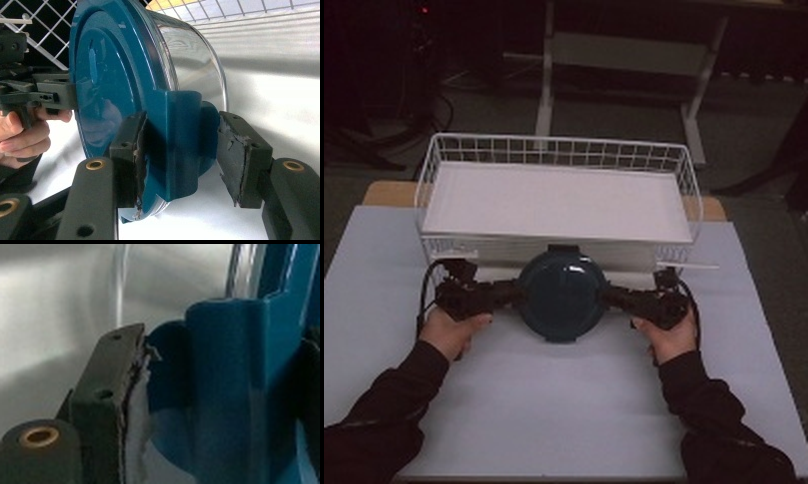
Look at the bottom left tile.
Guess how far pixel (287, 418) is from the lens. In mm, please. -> 96
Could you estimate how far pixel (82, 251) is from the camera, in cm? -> 20
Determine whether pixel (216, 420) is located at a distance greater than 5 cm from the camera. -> yep
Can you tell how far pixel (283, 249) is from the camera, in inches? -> 4
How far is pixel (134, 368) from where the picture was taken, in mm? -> 90
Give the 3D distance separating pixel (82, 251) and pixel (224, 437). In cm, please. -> 14
